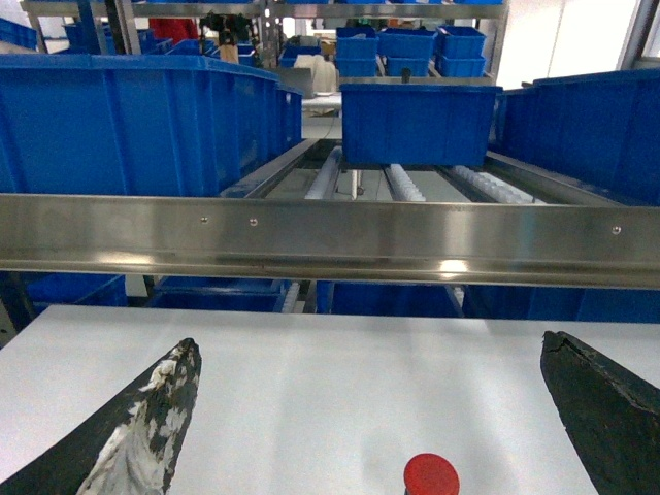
[request] Please estimate how far point (x=625, y=256) lies from point (x=509, y=100). Answer in cm. Just the number.
[reply] 62.7
[request] Which object, point (x=501, y=153) or point (x=377, y=359), has more distance to the camera?
[reply] point (x=501, y=153)
[request] What is the depth value of point (x=319, y=393) in cm? Just the number.
[reply] 45.0
[request] If I'm looking through this camera, how far away is point (x=625, y=256) in cm? Just the number.
[reply] 47.9
[request] How far does the camera sit from point (x=361, y=361) in cm? Just the number.
[reply] 49.2
[request] Less than 190cm from the camera: is that where point (x=509, y=100) is? Answer yes or no.
[reply] Yes.
